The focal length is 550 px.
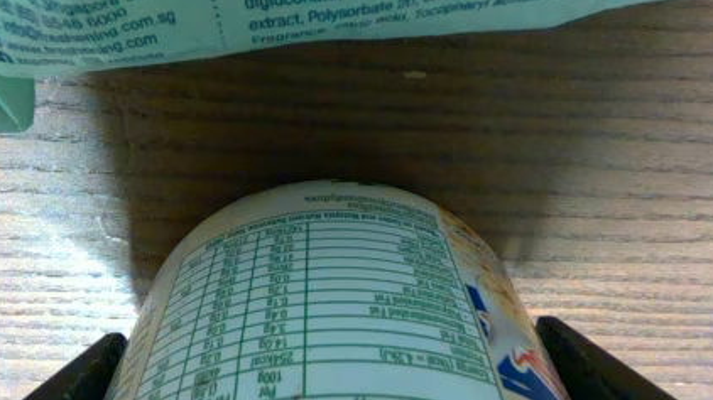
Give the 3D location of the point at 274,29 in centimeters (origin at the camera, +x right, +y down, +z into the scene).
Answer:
(-0.8, -1.7, 5.3)

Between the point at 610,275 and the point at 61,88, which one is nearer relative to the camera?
the point at 61,88

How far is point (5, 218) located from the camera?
89mm

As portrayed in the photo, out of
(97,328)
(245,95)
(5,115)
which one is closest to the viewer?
(5,115)

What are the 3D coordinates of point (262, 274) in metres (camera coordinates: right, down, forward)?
(-0.012, 0.010, 0.071)

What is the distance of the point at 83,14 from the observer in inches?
1.92

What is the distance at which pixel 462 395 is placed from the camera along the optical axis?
59 mm

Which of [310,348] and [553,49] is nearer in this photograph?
[310,348]

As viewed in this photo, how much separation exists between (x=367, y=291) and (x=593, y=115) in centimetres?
5.0

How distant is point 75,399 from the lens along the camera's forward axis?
70mm

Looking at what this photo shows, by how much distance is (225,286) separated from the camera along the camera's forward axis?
7.2 centimetres

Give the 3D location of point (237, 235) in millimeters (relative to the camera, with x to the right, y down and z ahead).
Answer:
(-18, 5, 80)

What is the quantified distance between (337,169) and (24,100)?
0.153 feet

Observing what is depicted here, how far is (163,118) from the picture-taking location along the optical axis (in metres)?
0.082

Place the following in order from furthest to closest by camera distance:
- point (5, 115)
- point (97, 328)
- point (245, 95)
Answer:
point (97, 328) > point (245, 95) > point (5, 115)

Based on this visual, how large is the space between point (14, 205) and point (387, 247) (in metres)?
0.062

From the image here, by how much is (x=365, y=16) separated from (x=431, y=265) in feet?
0.119

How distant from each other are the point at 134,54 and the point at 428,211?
0.051 meters

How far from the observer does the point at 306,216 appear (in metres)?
0.080

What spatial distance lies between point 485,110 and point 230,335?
52mm

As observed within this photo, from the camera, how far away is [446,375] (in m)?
0.061

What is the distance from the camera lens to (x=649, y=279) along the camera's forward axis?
112 millimetres
